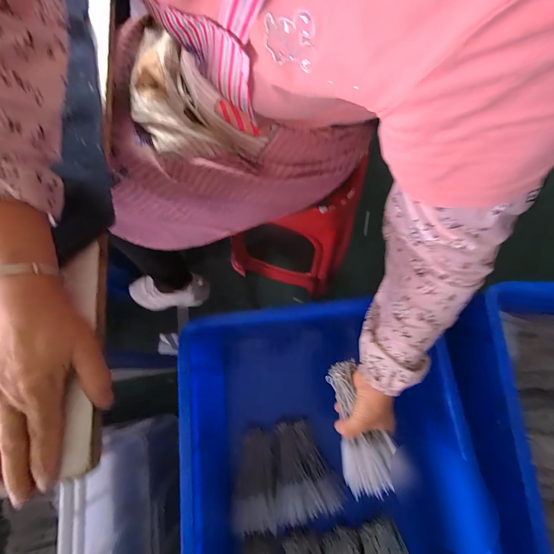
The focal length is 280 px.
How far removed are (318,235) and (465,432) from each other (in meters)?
0.42

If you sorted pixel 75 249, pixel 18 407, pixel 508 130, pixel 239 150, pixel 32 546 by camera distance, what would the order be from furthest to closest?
pixel 32 546, pixel 239 150, pixel 75 249, pixel 18 407, pixel 508 130

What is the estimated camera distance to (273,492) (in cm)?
52.7

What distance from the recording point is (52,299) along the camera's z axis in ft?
0.78

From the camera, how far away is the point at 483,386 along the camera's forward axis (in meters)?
0.47

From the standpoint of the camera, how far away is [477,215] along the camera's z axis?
0.22 m

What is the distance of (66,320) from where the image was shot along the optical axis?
0.24 meters

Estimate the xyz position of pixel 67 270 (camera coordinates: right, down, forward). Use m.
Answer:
(-0.193, -0.006, 0.259)

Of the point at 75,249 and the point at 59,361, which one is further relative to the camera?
the point at 75,249

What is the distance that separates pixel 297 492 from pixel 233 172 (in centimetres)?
56.7

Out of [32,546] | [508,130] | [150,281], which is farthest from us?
[150,281]

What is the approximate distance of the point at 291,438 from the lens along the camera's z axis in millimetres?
584

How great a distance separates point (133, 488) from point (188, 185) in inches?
23.03

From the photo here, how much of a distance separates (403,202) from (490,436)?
1.393 feet

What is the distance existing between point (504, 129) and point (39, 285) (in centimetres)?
34.2

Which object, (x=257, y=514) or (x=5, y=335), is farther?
(x=257, y=514)

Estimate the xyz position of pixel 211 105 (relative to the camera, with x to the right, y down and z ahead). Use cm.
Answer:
(-8.4, -22.0, 36.0)

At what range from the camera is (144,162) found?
1.292 ft

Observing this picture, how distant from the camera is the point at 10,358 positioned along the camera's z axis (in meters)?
0.22

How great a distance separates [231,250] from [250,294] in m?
0.17

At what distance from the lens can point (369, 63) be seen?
0.514 feet

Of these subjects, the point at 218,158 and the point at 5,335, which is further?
the point at 218,158

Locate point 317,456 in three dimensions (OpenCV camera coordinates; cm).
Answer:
(8.2, 36.4, 57.1)
